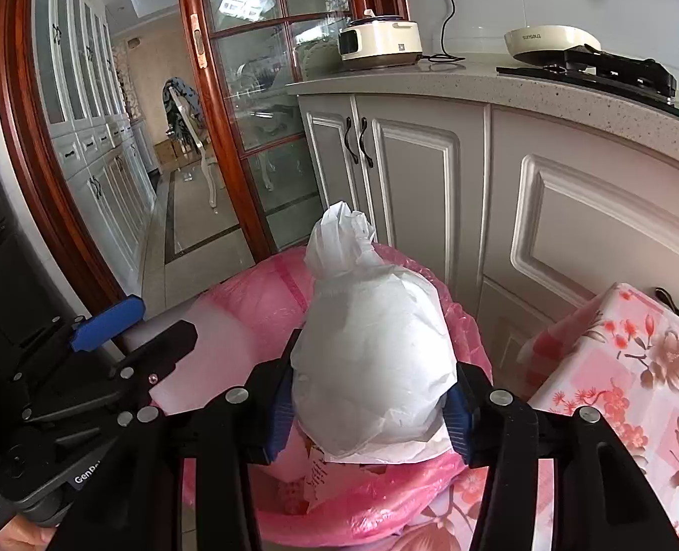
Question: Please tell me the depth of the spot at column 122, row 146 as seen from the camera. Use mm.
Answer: 1988

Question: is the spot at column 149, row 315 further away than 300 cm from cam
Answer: No.

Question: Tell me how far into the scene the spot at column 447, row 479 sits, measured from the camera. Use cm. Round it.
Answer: 12

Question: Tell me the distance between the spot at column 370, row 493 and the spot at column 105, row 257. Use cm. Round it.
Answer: 158

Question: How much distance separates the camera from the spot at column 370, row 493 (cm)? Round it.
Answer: 12

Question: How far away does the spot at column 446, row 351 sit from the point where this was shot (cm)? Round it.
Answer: 9

